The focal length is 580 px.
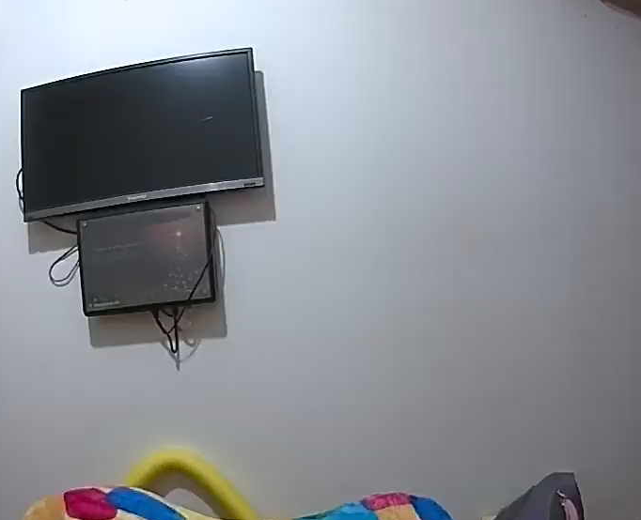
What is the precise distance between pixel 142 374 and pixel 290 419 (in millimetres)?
458

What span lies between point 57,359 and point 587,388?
166.9 centimetres

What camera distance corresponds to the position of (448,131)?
1.743 metres

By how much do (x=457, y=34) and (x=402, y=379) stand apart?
112.8 cm

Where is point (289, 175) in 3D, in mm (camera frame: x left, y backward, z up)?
(89, -1701, 252)

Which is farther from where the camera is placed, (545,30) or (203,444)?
(545,30)

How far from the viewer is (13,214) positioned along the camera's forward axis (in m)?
1.646

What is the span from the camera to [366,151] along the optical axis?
172.0 centimetres

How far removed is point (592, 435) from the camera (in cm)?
170.2

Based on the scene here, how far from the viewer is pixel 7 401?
1592 mm

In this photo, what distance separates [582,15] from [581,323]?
1.106 m

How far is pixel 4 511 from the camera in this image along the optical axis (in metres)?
1.554

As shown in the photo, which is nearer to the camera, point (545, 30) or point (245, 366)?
point (245, 366)

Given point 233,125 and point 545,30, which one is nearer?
point 233,125

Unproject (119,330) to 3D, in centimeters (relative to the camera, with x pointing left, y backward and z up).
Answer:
(58.9, -163.5, -19.4)

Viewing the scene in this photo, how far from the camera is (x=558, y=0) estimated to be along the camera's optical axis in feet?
5.972

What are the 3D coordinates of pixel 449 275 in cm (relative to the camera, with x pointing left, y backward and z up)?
(-38.1, -170.4, -3.6)

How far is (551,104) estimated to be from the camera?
177.8 cm

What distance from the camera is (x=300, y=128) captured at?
1715mm

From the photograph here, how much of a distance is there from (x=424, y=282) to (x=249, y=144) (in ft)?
2.094

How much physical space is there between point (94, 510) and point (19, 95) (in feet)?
4.678
